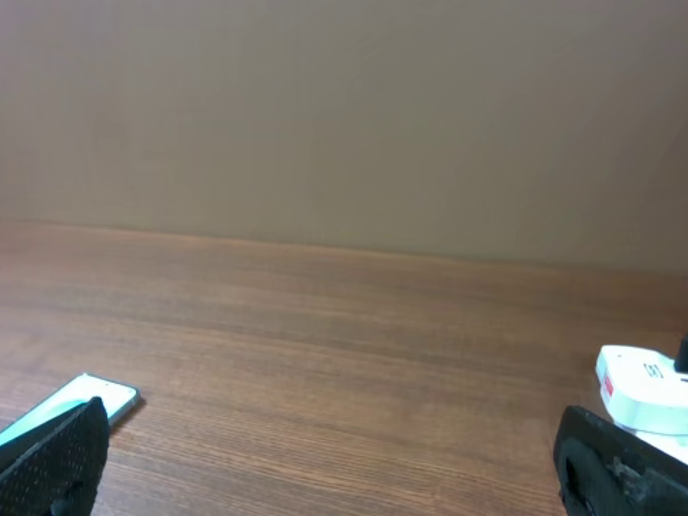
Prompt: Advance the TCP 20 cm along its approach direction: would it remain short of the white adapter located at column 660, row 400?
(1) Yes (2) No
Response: 2

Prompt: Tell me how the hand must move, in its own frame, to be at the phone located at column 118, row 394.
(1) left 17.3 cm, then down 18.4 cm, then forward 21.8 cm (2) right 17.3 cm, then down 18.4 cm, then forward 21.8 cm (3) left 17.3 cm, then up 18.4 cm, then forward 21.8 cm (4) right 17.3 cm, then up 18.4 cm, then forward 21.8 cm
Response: 1

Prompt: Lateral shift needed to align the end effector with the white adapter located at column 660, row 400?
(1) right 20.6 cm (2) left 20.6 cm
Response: 1

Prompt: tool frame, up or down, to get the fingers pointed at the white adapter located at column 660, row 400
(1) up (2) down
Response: 2

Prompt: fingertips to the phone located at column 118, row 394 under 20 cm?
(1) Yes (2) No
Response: 2

